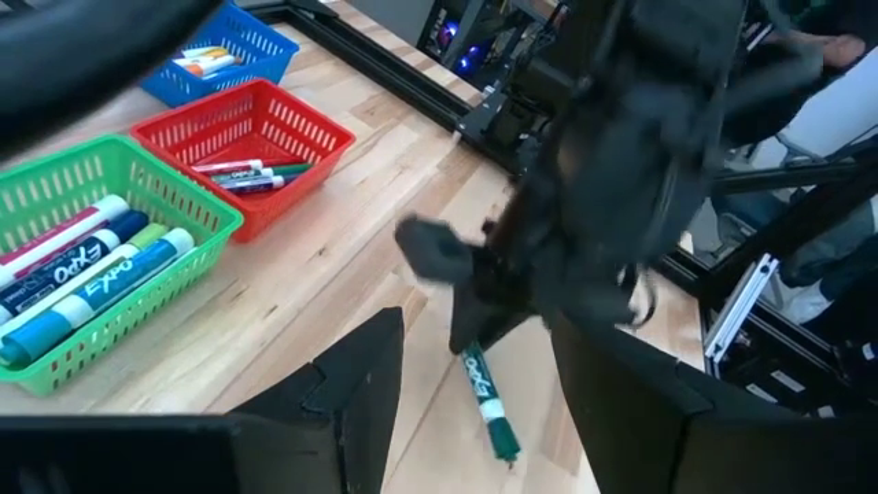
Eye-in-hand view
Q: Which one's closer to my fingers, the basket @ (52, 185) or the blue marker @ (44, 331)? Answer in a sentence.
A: Closer one's the blue marker.
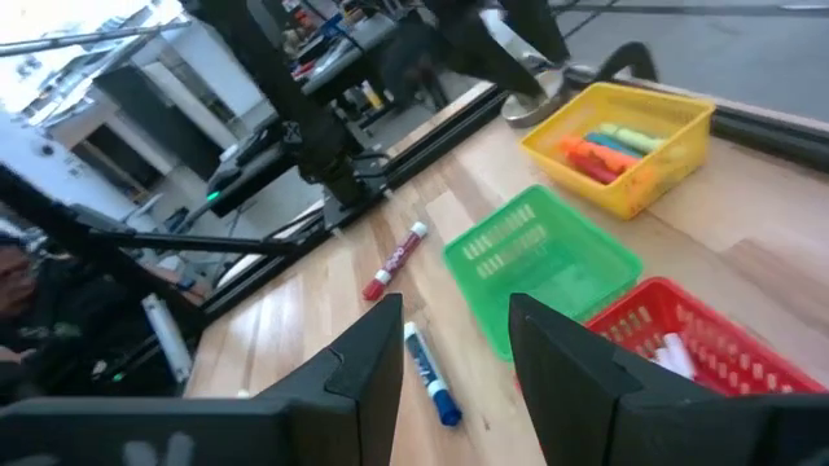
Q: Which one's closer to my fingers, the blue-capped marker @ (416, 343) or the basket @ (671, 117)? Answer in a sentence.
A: Closer one's the blue-capped marker.
